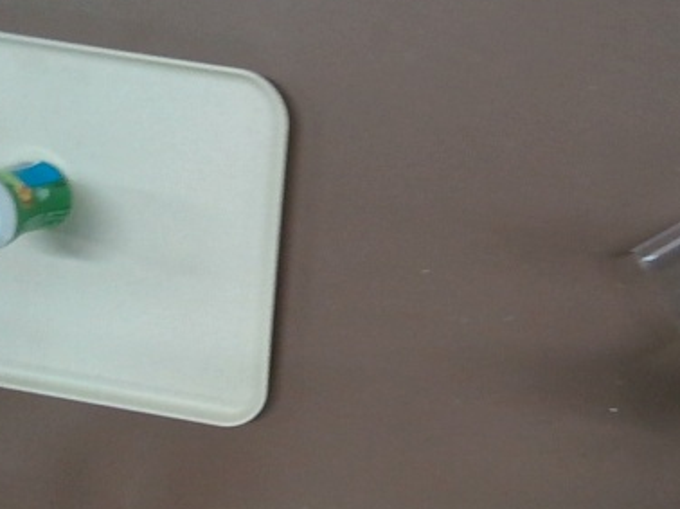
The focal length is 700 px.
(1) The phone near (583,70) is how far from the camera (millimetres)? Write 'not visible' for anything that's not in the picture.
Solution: not visible
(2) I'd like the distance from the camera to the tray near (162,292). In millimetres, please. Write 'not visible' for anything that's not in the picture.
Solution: 542
